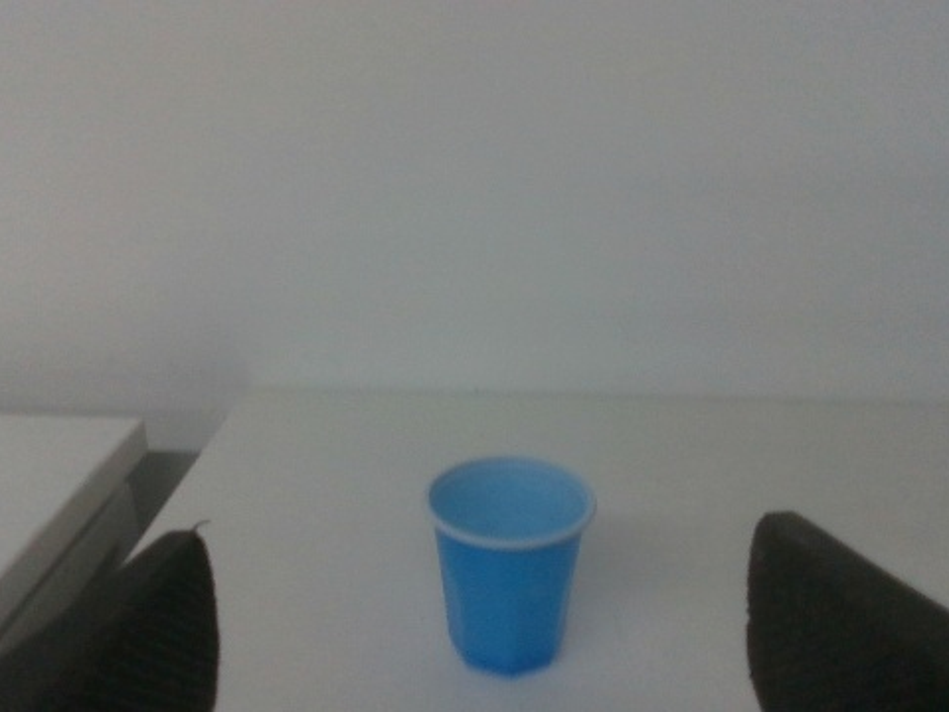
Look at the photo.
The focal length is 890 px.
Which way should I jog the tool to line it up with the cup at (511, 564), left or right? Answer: right
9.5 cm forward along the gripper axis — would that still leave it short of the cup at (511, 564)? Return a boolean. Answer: True
